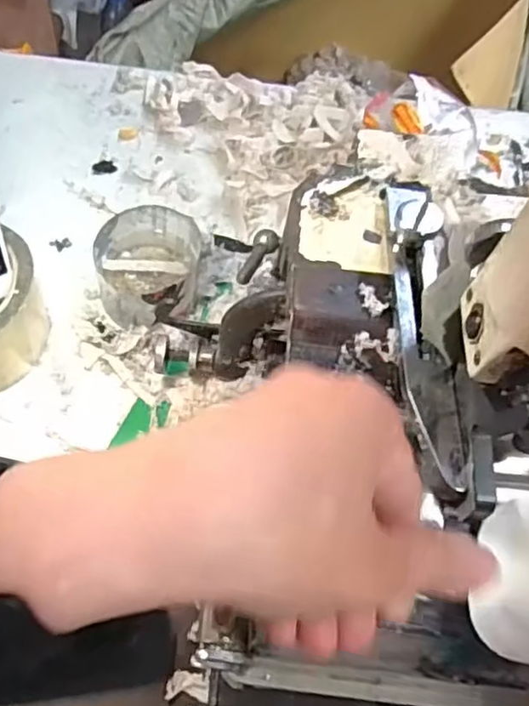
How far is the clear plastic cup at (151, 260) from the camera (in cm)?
42.9
